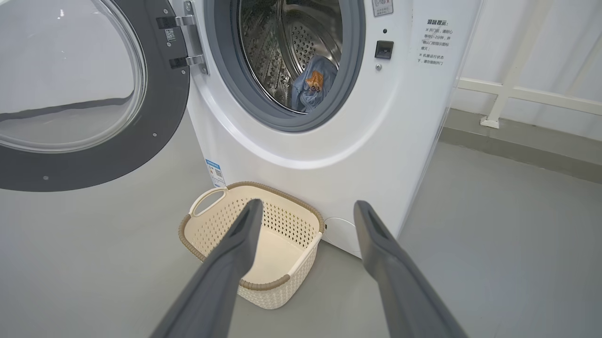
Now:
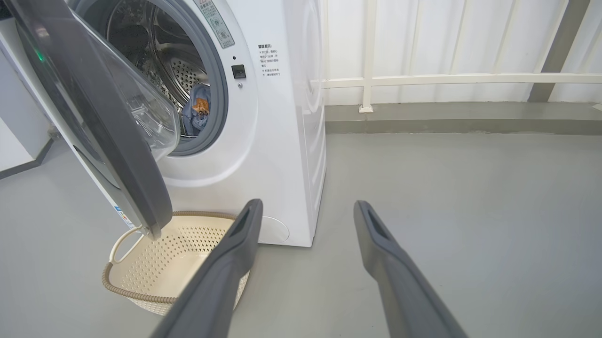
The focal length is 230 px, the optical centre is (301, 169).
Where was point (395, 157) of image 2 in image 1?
[513, 193]
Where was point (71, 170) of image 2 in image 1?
hidden
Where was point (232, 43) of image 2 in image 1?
[390, 11]
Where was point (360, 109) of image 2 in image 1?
[483, 120]
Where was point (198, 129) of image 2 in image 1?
[304, 106]
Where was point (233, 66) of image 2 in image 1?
[379, 42]
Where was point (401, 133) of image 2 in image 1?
[527, 164]
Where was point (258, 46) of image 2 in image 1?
[428, 21]
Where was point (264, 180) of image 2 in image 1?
[363, 182]
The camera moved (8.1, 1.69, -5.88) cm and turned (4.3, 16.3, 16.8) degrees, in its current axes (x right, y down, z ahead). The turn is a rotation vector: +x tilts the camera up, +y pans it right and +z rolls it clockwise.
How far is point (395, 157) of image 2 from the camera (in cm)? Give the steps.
In image 1: (513, 193)
Lens distortion: too large to triangulate
Estimated depth: about 98.3 cm
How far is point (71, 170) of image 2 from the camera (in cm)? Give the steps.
In image 1: hidden, so can't triangulate
Estimated depth: about 117.6 cm
